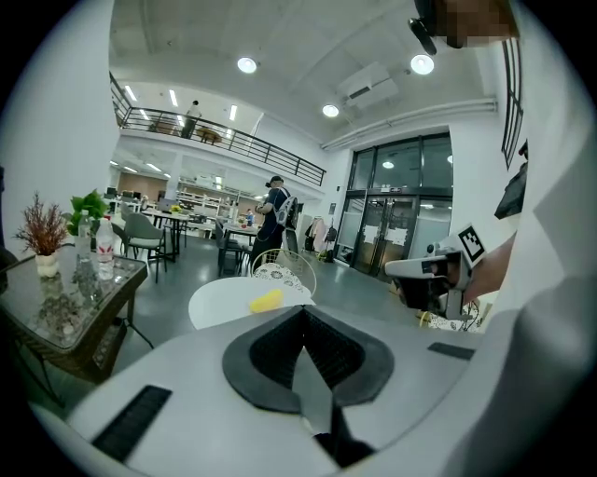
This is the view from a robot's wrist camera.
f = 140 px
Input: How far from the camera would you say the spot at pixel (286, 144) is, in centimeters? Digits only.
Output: 474
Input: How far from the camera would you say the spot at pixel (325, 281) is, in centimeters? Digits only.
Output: 296
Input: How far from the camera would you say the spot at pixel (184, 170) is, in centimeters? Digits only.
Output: 333
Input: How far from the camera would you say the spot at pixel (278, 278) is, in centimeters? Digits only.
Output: 116
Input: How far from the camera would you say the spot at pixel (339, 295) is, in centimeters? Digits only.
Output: 239
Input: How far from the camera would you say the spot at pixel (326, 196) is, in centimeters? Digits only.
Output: 563
